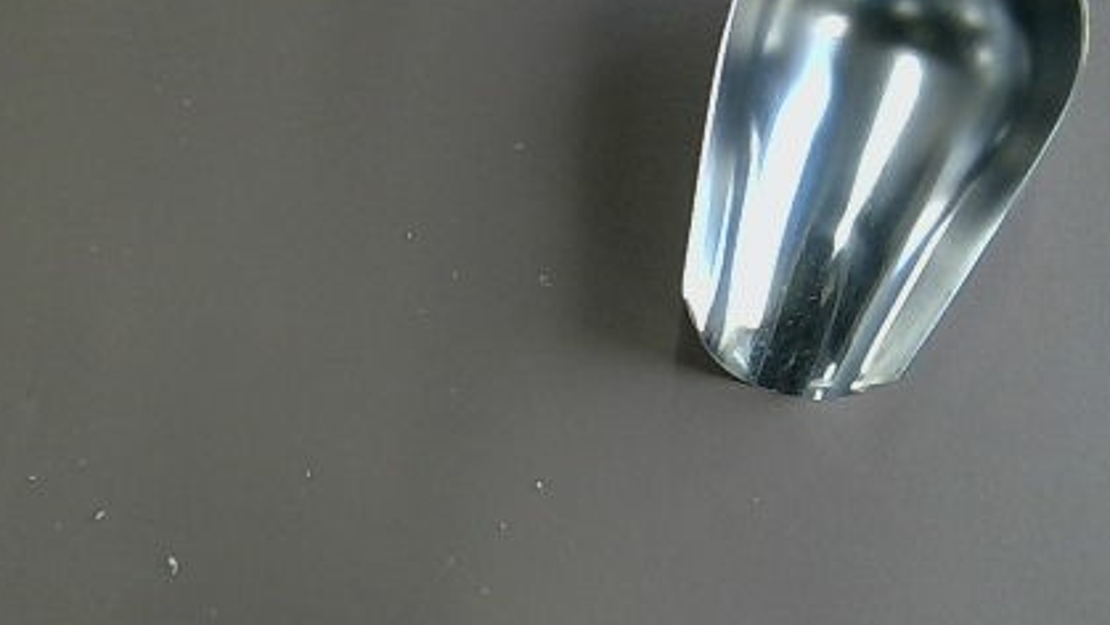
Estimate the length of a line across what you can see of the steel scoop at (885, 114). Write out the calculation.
True span ≈ 9.4 cm
Edges: (715, 72), (1041, 154)
Span in pixels = √((1041 − 715)² + (154 − 72)²) = 336 px
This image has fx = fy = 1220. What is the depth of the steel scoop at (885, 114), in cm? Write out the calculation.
Distance from the camera = focal length × true span / span in pixels = 1220 × 9.4 / 336 = 34.1 cm
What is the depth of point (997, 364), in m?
0.368
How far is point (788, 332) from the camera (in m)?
0.363
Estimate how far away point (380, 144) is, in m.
0.381
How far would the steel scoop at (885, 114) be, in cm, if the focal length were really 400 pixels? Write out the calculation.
Distance from the camera = focal length × true span / span in pixels = 400 × 9.4 / 336 = 11.2 cm
